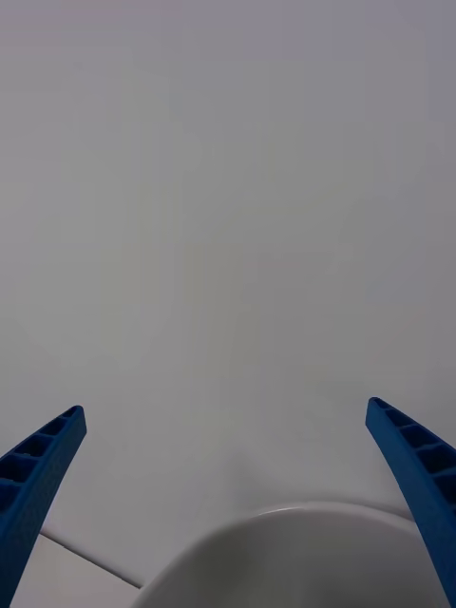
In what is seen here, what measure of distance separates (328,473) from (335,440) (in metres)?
0.024

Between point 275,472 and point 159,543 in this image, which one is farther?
point 159,543

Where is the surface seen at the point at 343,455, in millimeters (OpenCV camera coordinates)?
(63, 81, 200)

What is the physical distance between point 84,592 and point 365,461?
452mm

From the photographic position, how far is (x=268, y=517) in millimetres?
215

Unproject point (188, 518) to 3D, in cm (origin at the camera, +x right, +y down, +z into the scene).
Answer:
(-3.1, 17.4, 30.2)

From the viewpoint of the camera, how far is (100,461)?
0.341 metres

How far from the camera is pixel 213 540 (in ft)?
0.713

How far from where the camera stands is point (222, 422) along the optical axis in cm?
23.6

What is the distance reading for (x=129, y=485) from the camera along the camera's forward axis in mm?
330

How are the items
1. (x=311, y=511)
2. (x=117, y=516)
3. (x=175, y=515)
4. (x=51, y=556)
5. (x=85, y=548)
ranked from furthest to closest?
(x=51, y=556)
(x=85, y=548)
(x=117, y=516)
(x=175, y=515)
(x=311, y=511)

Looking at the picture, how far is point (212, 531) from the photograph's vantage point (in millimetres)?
218

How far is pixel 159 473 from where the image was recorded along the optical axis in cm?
29.6

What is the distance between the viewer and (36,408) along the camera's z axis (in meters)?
0.363

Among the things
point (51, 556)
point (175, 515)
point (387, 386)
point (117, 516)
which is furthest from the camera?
point (51, 556)

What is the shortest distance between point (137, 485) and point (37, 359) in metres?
0.142

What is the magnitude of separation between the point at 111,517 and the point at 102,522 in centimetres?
3.1

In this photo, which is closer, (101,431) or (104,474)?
(101,431)

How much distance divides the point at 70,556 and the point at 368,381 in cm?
53.6

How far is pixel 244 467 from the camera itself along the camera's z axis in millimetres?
241

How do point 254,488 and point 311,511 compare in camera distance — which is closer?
point 311,511

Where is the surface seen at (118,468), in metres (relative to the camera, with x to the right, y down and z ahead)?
(-0.096, 0.146, 0.330)
